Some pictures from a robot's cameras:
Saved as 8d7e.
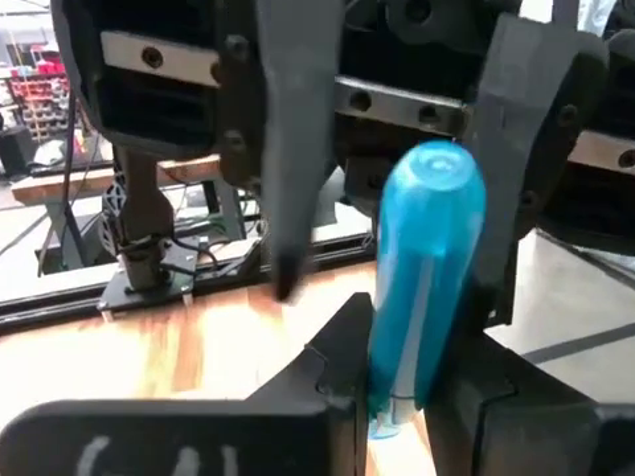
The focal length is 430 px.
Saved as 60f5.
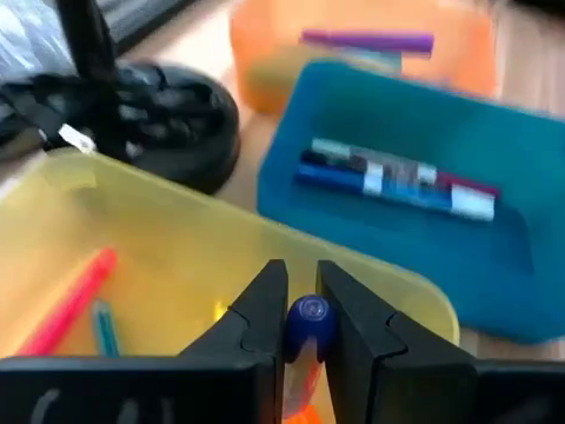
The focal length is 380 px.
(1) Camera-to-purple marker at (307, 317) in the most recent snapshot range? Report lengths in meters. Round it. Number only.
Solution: 0.08
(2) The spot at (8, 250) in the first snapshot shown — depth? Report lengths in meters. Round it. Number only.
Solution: 3.50
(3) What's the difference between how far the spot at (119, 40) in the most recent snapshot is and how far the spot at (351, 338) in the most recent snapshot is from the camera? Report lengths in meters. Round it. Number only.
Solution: 0.24
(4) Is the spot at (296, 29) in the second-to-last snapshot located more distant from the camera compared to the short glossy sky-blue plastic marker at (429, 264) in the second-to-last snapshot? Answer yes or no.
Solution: Yes.
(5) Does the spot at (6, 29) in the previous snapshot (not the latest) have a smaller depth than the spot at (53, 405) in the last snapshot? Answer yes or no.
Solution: No.
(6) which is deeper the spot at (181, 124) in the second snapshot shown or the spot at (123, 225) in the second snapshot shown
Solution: spot at (181, 124) in the second snapshot shown
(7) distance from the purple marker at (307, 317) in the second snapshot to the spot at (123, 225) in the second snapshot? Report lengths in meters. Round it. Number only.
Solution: 0.15
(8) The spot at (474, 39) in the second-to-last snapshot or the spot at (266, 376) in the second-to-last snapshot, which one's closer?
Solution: spot at (474, 39) in the second-to-last snapshot
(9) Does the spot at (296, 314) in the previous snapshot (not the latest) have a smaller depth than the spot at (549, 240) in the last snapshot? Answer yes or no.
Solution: No.
